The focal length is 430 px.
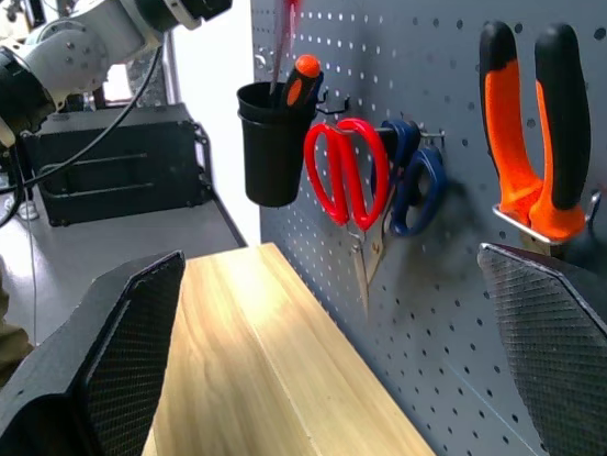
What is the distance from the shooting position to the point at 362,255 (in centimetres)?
47.2

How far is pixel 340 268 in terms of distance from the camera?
1.772 feet

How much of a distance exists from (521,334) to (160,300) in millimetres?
73

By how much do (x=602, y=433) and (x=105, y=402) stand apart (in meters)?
0.07

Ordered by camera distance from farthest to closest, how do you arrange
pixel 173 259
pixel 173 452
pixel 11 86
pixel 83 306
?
pixel 173 452, pixel 11 86, pixel 173 259, pixel 83 306

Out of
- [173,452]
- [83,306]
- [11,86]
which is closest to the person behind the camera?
[83,306]

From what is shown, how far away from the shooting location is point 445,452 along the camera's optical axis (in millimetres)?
387

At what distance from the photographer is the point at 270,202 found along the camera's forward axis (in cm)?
46.5

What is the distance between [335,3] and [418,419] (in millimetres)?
402

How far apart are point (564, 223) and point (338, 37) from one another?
0.961 ft

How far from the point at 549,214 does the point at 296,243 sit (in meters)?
0.49

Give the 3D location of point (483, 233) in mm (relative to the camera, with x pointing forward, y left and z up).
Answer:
(290, -120, -4)

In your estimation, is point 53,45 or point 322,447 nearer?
point 53,45

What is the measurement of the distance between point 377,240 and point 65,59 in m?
0.30

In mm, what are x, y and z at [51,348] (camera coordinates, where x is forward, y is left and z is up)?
(62, 37, -18)

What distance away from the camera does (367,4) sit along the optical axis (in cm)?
36.3

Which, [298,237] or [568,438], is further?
[298,237]

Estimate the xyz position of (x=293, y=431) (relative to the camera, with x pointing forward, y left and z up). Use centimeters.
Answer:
(40.8, 1.0, -19.4)

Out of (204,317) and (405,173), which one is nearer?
(405,173)

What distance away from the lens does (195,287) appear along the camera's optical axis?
0.63 metres

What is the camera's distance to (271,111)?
38.2 centimetres

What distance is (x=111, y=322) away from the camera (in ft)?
0.22

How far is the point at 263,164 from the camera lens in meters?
0.42
